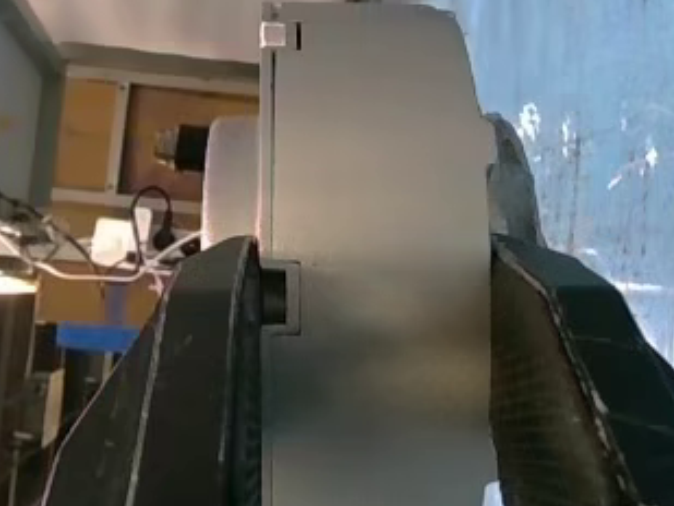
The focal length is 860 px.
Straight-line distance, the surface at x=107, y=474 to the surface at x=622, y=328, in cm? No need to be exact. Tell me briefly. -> The real-world distance between the surface at x=107, y=474 and the surface at x=622, y=328 is approximately 4 cm.
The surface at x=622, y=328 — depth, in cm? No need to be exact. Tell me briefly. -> The depth of the surface at x=622, y=328 is 8 cm.
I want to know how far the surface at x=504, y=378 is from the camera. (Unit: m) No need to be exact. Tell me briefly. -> The surface at x=504, y=378 has a depth from the camera of 0.09 m.
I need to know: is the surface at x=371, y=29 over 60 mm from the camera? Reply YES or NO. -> YES
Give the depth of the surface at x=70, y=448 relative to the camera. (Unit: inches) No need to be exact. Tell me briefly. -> Relative to the camera, the surface at x=70, y=448 sits at a depth of 3 in.
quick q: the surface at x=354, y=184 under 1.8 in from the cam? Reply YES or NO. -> NO
